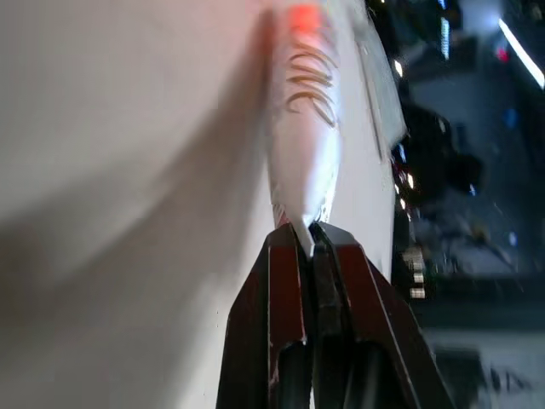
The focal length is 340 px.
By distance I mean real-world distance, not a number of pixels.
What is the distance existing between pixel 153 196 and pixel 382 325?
6.3cm

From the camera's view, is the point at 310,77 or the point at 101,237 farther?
the point at 310,77

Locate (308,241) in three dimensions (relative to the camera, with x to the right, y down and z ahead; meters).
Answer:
(0.009, 0.009, 0.077)

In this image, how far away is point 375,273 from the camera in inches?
2.72

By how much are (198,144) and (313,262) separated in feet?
0.187

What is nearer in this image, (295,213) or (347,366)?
(347,366)

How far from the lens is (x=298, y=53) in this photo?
4.74 inches

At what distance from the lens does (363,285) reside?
65 mm

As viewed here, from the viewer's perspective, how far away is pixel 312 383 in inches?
2.49

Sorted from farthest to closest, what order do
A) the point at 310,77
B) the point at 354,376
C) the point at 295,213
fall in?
the point at 310,77, the point at 295,213, the point at 354,376

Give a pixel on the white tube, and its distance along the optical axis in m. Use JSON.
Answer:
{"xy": [306, 129], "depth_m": 0.095}

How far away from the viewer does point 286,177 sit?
87 mm

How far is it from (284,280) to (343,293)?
1.2 centimetres

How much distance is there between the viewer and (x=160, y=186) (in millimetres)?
90

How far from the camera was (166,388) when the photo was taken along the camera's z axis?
85 mm

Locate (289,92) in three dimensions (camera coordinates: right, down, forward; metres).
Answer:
(0.007, -0.036, 0.108)

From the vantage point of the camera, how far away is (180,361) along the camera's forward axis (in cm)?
9.0

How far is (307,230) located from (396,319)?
0.028 meters
